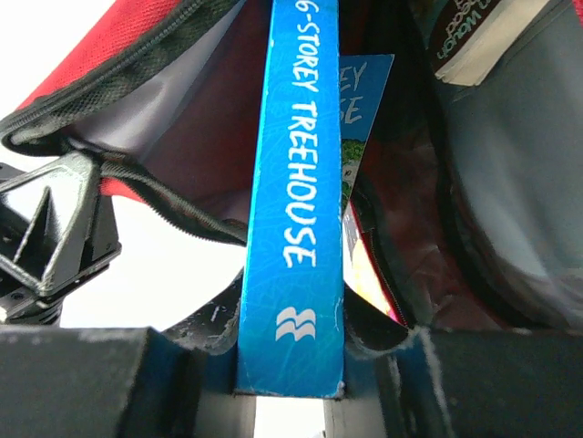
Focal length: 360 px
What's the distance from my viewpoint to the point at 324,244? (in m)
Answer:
About 0.083 m.
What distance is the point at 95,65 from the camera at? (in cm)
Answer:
About 15.4 cm.
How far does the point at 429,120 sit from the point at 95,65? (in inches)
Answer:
About 11.1 in.
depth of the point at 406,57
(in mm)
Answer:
About 311 mm.
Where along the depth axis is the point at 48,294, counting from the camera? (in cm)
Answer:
About 19.9 cm.
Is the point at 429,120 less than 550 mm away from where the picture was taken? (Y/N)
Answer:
Y.
